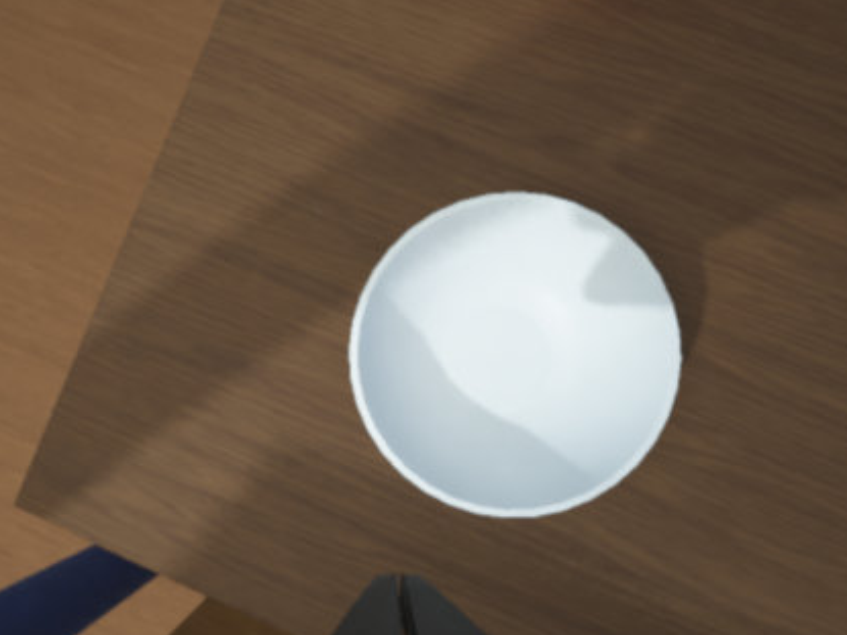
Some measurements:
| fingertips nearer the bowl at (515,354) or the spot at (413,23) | The bowl |
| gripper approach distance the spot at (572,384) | 14.9 cm |
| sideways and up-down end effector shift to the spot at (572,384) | Right: 9.5 cm, then up: 3.4 cm |
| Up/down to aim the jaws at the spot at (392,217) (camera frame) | Up |
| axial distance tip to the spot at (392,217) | 17.5 cm |
